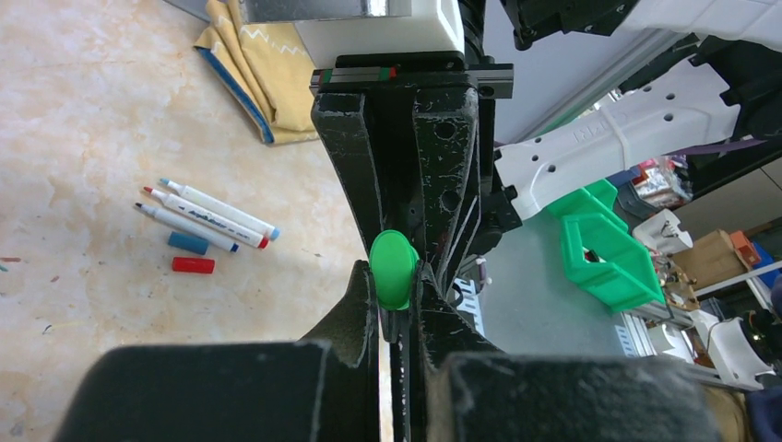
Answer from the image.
What's the real length of the small bright green cap at (392, 252), longest dimension? Don't use digits.

one inch

i wonder if the small bright green cap at (392, 252) is wider than 1.1 inches

no

camera to the small bright green cap at (392, 252) distance pls
Don't use digits.

five inches

